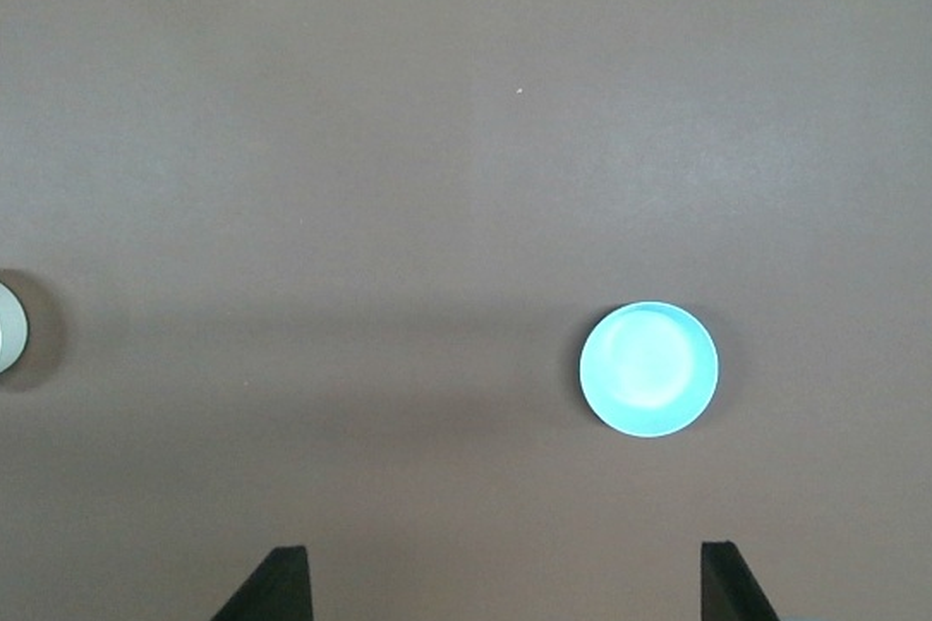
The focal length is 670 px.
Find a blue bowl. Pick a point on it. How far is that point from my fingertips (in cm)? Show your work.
Where the fingertips would meet: pixel (506, 554), depth ≈ 16.4 cm
Blue bowl: pixel (651, 354), depth ≈ 61.2 cm
Ahead = object depth - fingertip depth = 61.2 - 16.4 = 44.8 cm
Right of the fingertips ≈ 10.4 cm
Down from the fingertips ≈ -2.2 cm
Straight-line distance = sqrt(ahead^2 + right^2 + down^2) = sqrt(44.8^2 + 10.4^2 + (-2.2)^2) = 46.0 cm
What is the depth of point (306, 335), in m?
0.636
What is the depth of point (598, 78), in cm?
59.6
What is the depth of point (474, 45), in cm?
59.6
